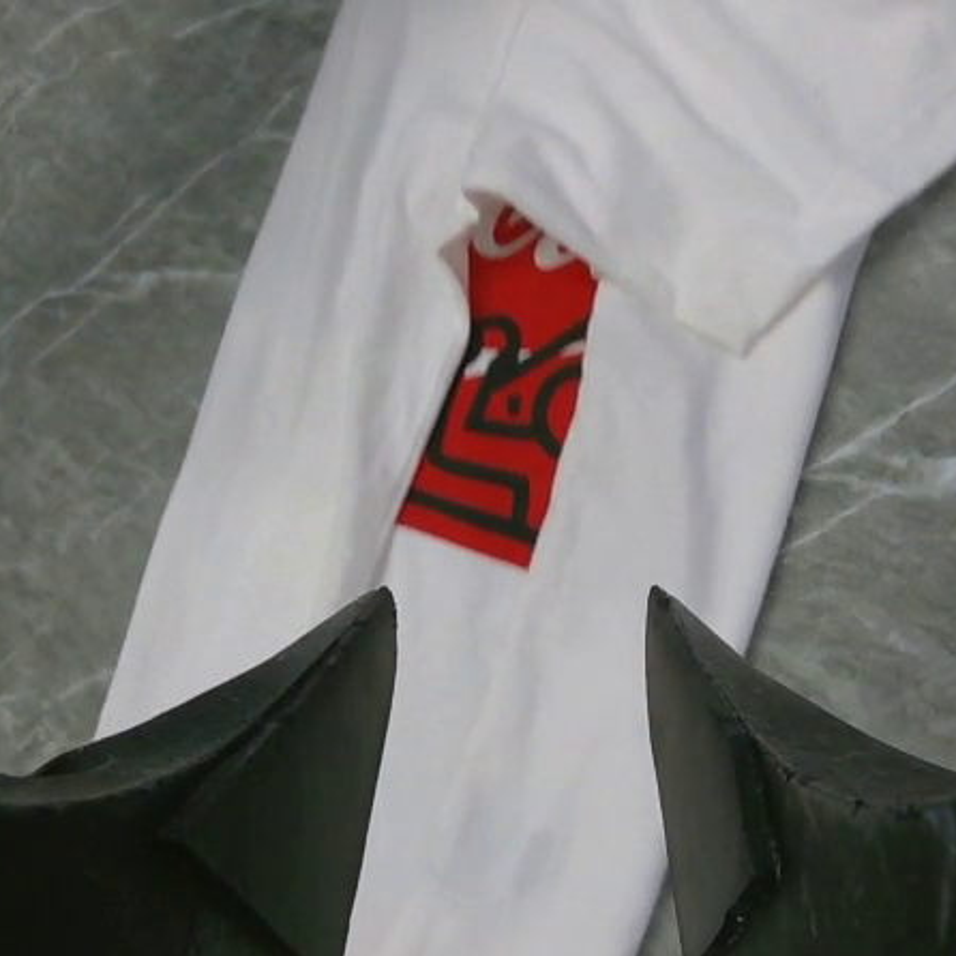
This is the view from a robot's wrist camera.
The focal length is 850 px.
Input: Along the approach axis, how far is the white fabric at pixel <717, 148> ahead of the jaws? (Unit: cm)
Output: ~23.3 centimeters
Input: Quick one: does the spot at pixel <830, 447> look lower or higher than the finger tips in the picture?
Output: higher
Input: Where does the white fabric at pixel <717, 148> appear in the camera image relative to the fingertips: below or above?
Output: above
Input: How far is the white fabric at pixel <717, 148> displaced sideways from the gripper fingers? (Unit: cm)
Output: right: 6.9 centimeters
